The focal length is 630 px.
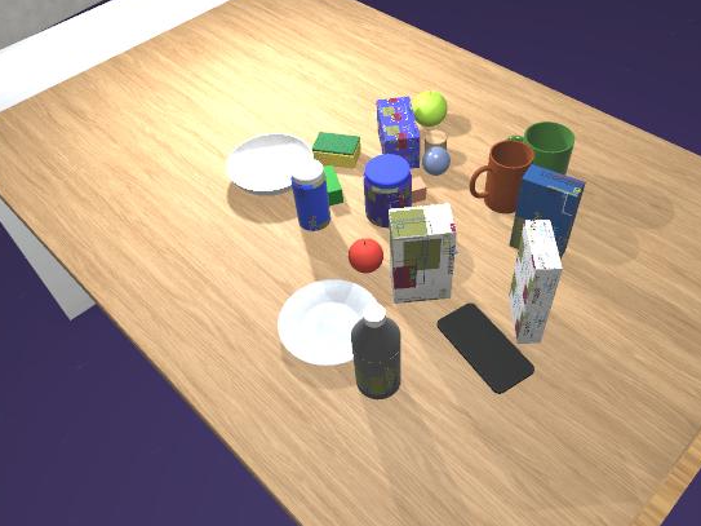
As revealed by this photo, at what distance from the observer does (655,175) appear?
1.208m

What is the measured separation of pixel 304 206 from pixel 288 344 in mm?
262

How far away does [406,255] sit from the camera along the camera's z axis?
958 millimetres

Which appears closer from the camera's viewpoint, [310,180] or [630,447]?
[630,447]

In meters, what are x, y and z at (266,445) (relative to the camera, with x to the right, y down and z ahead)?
(-0.120, 0.262, 0.901)

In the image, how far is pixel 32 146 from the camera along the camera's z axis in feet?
4.574

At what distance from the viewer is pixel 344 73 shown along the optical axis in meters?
1.501

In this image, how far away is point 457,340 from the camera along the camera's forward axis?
3.230 feet

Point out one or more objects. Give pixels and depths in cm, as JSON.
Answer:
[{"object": "block", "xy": [333, 186], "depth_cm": 119.4}, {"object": "plate", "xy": [323, 321], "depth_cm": 103.1}, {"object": "box", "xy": [535, 281], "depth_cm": 86.3}, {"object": "phone", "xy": [486, 348], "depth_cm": 97.2}]

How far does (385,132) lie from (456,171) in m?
0.162

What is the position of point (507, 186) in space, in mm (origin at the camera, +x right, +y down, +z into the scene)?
(280, -135, 1117)

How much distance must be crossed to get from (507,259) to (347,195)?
0.333 m

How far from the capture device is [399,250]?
0.948 metres

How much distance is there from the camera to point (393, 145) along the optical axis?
1.216m

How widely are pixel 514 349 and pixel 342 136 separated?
56.9 centimetres

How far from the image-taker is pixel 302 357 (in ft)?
3.192

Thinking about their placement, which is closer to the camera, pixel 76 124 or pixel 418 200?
pixel 418 200
